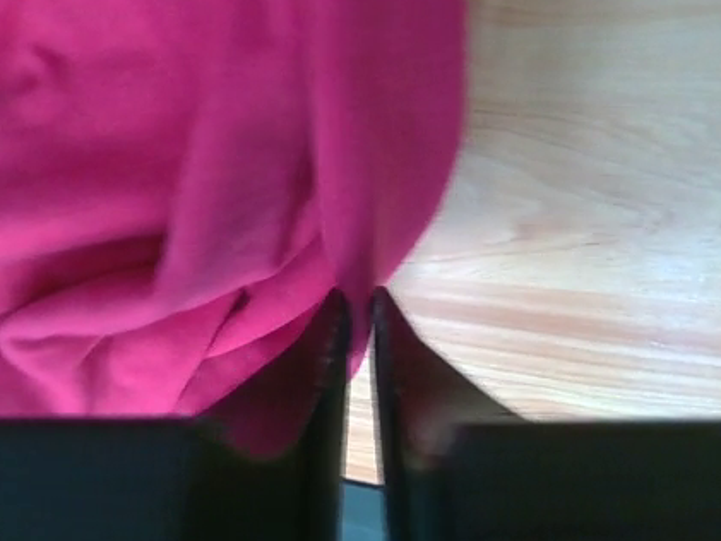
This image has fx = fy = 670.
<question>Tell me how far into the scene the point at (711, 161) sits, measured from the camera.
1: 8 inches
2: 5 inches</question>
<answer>2</answer>
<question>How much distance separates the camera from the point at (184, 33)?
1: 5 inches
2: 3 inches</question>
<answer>1</answer>
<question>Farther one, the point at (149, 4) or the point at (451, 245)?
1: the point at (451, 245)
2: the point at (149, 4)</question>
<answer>1</answer>
